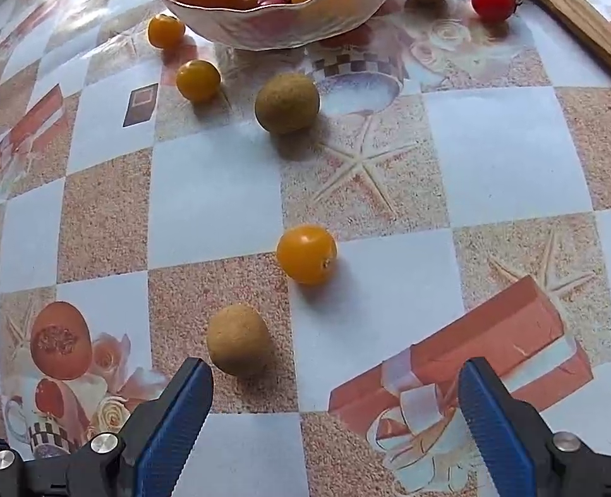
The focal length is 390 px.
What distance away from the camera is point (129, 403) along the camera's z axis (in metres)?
0.156

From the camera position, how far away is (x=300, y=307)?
14.9 centimetres

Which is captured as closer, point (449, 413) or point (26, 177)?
point (449, 413)

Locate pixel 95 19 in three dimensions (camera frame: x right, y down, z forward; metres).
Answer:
(-0.165, -0.176, 0.230)

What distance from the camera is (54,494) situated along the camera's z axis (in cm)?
5.8

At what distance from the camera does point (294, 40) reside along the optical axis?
0.157 m

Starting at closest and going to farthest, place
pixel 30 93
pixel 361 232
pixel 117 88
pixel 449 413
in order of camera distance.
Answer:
pixel 449 413
pixel 361 232
pixel 117 88
pixel 30 93

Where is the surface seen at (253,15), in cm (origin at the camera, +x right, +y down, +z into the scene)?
(-2.2, -9.2, 13.4)

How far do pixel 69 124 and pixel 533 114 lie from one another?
25.9 cm

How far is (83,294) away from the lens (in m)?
0.174

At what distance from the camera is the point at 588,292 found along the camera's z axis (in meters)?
0.124

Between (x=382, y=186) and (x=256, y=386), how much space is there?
94 millimetres

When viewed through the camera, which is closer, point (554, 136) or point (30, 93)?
point (554, 136)

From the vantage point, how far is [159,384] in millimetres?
155

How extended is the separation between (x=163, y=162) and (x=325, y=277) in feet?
0.324

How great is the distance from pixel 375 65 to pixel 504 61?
6.4cm

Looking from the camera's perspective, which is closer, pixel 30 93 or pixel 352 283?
pixel 352 283

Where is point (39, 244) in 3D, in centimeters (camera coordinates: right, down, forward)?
(-15.7, -0.4, 19.0)

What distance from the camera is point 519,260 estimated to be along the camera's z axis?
0.440ft

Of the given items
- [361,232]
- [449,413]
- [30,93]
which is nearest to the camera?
[449,413]

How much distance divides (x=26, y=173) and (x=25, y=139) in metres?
0.032

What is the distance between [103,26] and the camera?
224mm

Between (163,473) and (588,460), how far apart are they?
0.310 feet
